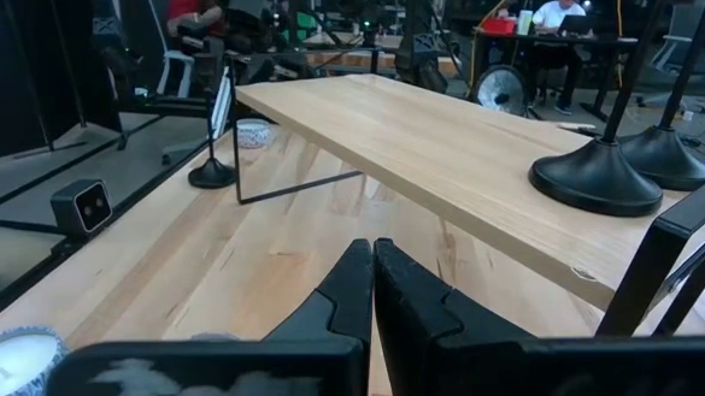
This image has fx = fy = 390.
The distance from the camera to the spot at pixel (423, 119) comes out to 348 millimeters.
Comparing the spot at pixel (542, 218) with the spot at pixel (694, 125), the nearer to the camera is the spot at pixel (542, 218).
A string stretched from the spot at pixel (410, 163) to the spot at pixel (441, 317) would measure 198 millimeters.
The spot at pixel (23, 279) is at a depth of 342 millimeters.
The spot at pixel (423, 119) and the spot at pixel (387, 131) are 50 millimeters apart.
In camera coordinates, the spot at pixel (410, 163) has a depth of 258 millimeters.
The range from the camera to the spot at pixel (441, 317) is 66 millimeters.
